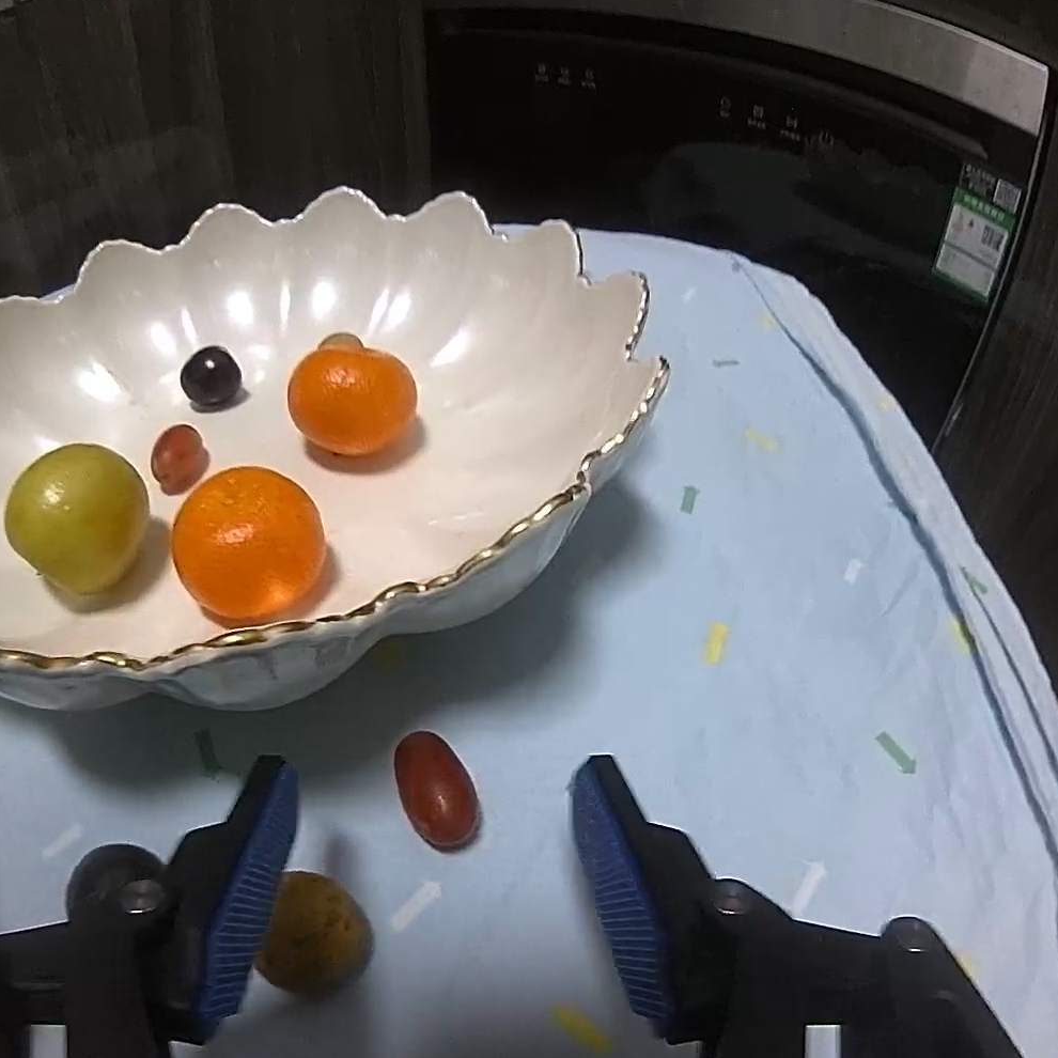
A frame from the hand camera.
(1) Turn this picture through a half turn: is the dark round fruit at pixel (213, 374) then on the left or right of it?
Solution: right
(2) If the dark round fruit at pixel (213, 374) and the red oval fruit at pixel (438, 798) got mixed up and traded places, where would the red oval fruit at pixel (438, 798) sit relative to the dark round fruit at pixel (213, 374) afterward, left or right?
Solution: left
